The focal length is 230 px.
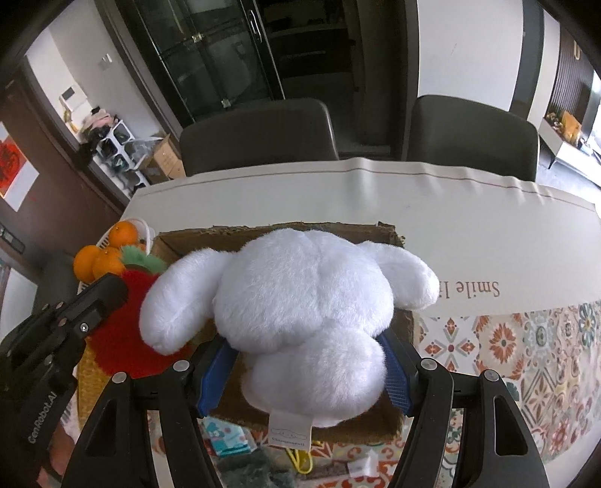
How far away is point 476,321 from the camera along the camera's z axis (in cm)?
24.2

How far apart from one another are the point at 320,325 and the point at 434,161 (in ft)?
1.57

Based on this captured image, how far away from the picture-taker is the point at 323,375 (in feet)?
0.21

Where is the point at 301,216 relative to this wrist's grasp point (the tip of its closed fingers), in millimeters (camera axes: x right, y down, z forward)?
(-6, -107, 251)

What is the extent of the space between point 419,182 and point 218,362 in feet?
1.35

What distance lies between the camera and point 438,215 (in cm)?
32.7

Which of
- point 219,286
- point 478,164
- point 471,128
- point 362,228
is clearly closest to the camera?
point 219,286

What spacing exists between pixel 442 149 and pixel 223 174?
1.590ft

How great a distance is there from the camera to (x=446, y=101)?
1.070ft

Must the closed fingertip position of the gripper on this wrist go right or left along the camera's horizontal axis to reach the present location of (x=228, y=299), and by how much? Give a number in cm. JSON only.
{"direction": "left", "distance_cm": 3.0}

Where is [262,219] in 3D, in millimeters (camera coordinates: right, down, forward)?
(-71, -67, 392)

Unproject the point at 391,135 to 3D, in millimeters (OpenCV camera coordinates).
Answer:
(599, -844, 1344)

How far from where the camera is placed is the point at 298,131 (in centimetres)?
40.3

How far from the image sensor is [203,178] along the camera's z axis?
49.1cm

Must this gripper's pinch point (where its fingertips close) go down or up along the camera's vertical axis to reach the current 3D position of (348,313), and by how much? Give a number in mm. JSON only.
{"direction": "up", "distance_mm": 17}

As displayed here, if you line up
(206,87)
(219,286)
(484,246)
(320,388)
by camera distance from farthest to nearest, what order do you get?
(206,87) → (484,246) → (219,286) → (320,388)

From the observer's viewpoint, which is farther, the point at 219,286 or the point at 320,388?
the point at 219,286

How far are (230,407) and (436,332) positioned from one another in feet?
0.83

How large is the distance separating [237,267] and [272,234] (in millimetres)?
21

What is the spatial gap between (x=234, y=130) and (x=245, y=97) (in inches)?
39.79

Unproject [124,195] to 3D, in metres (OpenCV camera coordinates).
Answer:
(-1.527, -0.534, 1.478)

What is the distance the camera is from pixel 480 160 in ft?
1.20

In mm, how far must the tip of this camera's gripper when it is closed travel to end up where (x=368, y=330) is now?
54

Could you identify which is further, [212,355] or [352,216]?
[352,216]

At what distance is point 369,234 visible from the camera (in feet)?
0.55

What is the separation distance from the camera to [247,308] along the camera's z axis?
8.0 centimetres

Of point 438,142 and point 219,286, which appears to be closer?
point 219,286
